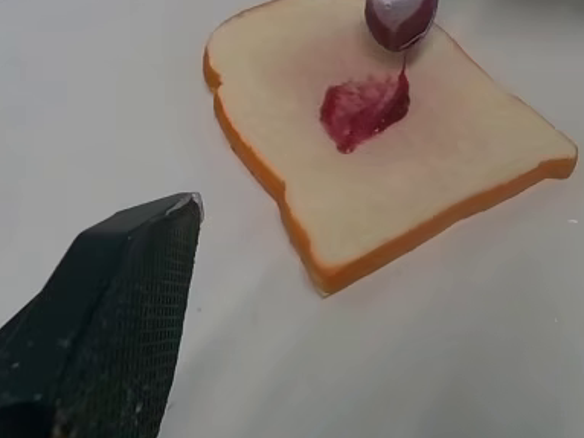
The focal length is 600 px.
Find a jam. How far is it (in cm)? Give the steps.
Pixel: (357, 109)
Edge pixels: (322, 124), (409, 97)
Span in the image = sqrt((409 - 322)**2 + (124 - 97)**2) = 91 px
Physical span ~ 3.6 cm
Distance from the camera = focal length * physical span / span in the image = 600 * 3.6 / 91 = 23.7 cm
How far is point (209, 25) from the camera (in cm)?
27.6
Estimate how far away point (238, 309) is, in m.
0.183
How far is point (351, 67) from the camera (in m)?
0.244
